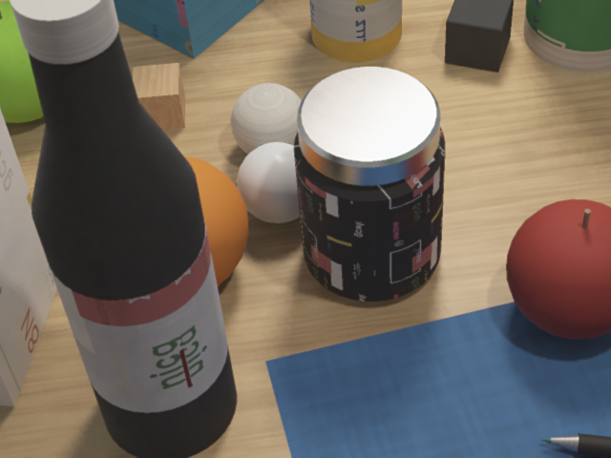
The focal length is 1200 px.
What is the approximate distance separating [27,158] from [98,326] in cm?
22.2

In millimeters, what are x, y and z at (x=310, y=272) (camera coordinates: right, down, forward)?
(2, 21, 573)

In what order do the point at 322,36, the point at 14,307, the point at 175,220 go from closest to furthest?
the point at 175,220 < the point at 14,307 < the point at 322,36

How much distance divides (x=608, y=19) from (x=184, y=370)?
309 mm

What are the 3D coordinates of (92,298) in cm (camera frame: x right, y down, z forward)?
(-7.6, 2.5, 43.3)

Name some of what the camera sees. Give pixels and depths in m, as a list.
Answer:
- bottle (125,239): 0.411 m
- cube (478,33): 0.648 m
- jar (370,182): 0.502 m
- block (161,93): 0.633 m

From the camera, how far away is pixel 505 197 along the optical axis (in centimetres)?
60.5

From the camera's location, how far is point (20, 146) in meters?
0.649

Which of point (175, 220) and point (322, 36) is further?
point (322, 36)

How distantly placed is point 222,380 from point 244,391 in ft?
0.122

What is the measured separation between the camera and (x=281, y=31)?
698mm

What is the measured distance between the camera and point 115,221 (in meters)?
0.407

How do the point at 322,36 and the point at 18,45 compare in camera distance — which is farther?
the point at 322,36

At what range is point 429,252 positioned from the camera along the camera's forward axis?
552 mm

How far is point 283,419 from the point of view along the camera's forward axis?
528 mm

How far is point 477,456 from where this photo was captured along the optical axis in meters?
0.511

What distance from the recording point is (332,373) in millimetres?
542
